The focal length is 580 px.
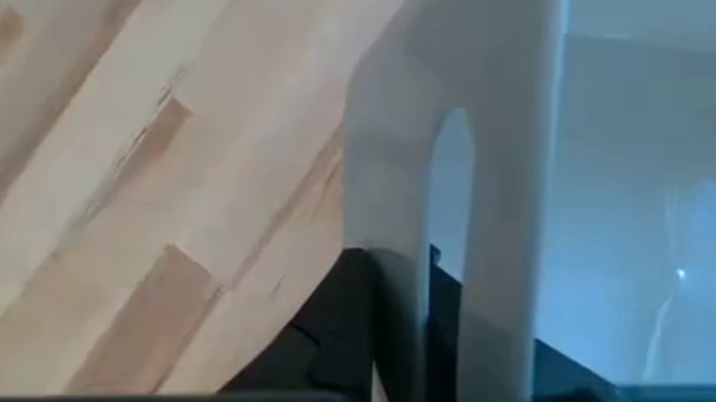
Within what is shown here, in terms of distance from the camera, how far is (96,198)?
0.31 meters

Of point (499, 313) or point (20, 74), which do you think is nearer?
point (499, 313)

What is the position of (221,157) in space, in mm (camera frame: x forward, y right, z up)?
(306, -73, 24)

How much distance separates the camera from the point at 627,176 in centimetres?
22.6

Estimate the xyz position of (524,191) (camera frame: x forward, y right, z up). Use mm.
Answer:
(61, 17, 1)

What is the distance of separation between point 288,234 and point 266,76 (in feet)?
0.28

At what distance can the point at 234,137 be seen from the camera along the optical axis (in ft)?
1.00

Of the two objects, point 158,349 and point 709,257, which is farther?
point 158,349

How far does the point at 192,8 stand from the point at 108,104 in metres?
0.07

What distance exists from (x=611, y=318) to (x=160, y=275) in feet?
0.72

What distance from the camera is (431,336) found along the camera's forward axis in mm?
77

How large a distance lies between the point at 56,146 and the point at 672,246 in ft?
0.98

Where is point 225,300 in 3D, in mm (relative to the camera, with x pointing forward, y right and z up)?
(312, -72, -53)

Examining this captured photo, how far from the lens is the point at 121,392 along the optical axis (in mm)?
316

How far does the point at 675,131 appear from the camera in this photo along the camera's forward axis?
233 mm

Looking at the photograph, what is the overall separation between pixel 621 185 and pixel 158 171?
8.74 inches

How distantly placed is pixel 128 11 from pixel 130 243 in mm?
124

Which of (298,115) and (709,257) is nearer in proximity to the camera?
(709,257)

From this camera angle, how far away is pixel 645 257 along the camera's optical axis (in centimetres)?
23.3

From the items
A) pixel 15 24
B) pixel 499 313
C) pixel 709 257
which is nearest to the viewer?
pixel 499 313

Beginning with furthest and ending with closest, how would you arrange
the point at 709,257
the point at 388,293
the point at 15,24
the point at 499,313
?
the point at 15,24 → the point at 709,257 → the point at 388,293 → the point at 499,313

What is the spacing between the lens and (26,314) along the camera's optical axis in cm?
31.3

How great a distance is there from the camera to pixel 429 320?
0.259 ft
